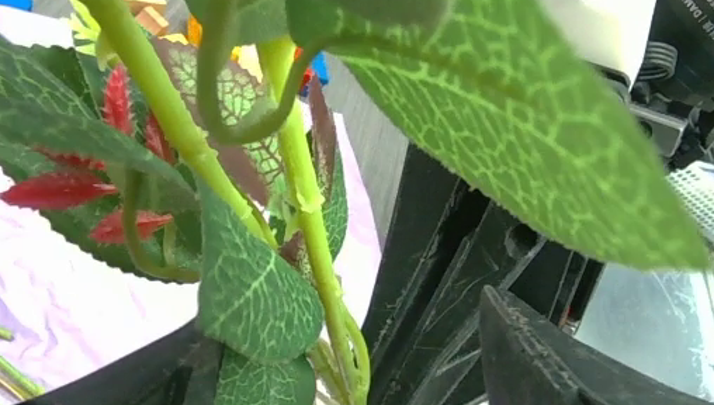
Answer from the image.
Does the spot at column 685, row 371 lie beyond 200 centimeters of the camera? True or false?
False.
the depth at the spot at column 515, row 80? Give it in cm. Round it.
About 7 centimeters.
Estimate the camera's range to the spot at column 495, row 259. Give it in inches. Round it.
About 7 inches.
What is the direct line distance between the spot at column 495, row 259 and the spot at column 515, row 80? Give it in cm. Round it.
About 10 centimeters.
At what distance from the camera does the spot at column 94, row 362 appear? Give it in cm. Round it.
About 40 centimeters.
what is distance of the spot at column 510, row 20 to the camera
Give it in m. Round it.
About 0.07 meters.
